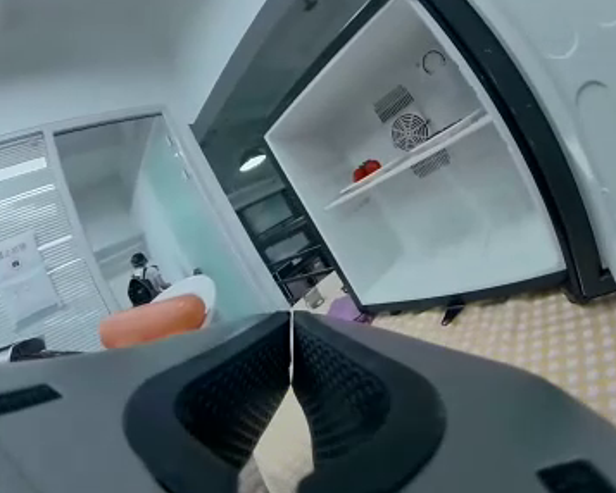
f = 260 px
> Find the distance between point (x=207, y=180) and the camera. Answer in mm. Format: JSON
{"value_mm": 1767}
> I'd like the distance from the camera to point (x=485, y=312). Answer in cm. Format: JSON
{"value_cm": 33.3}
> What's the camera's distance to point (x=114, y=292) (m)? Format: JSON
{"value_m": 1.356}
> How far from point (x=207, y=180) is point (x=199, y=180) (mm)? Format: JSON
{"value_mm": 66}
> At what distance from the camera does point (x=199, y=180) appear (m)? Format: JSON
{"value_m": 1.726}
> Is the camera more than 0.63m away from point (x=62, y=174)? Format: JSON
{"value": true}
